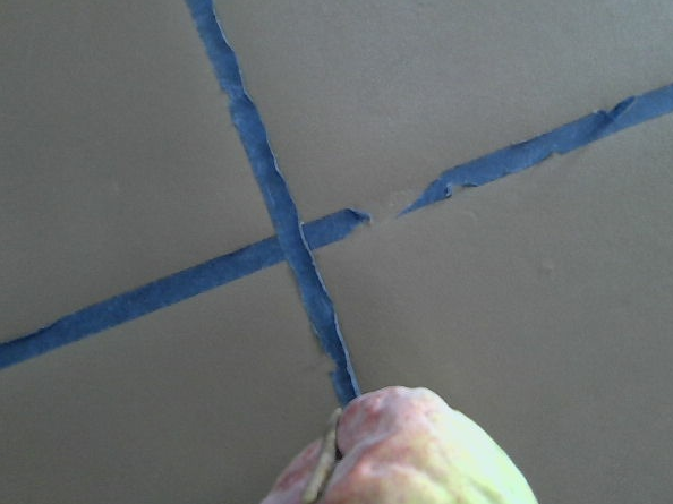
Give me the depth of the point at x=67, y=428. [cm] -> About 18.2 cm
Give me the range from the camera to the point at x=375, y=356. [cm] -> About 18.3 cm
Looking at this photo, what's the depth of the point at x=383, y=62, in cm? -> About 19.8 cm
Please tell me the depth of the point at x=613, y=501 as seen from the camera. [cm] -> About 17.4 cm
